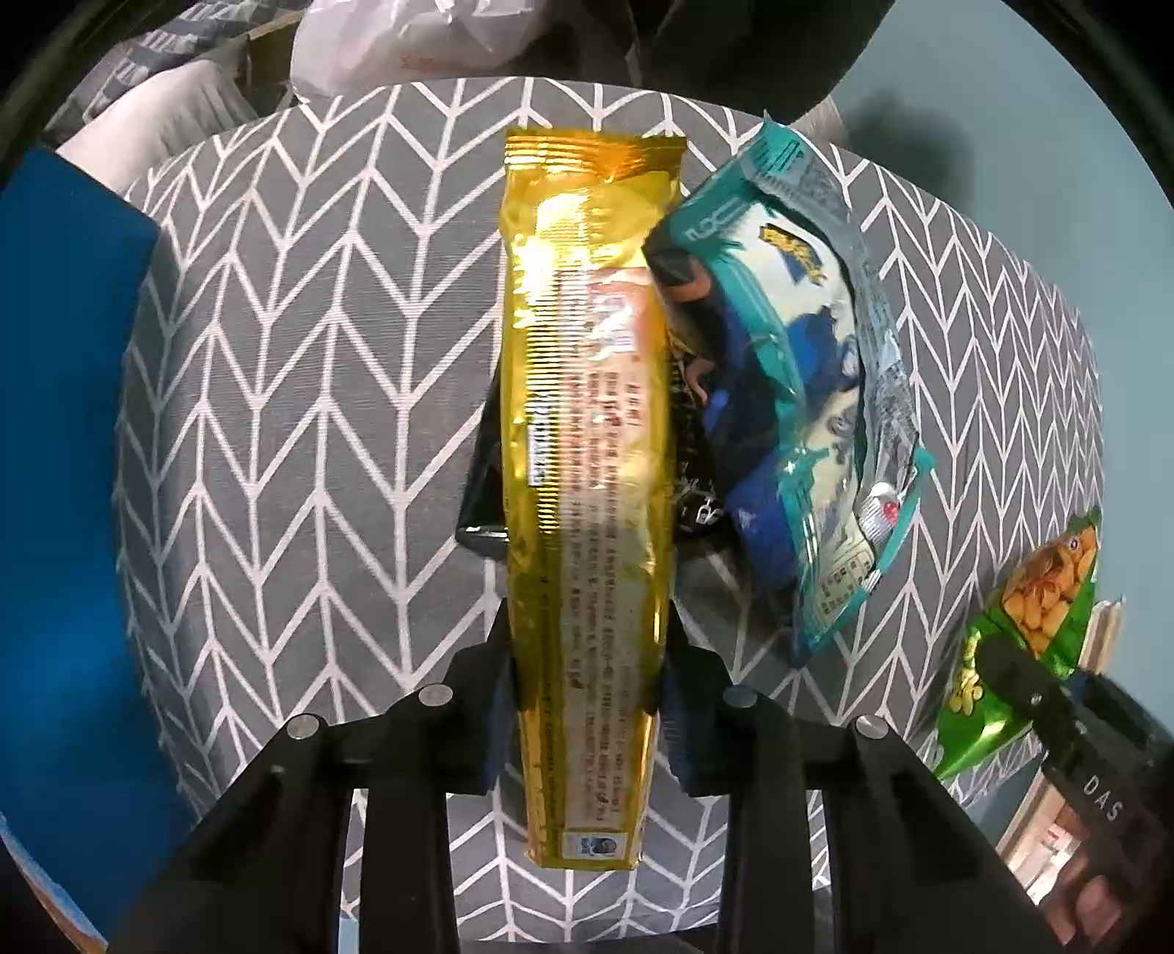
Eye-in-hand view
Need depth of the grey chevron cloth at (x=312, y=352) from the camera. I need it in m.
Approximately 0.096 m.
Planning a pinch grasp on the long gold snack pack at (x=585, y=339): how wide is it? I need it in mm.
Approximately 32 mm.
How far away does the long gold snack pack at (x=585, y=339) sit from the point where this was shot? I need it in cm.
Approximately 7.9 cm.
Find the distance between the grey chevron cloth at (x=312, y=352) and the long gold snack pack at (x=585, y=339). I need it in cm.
Approximately 7.2 cm.
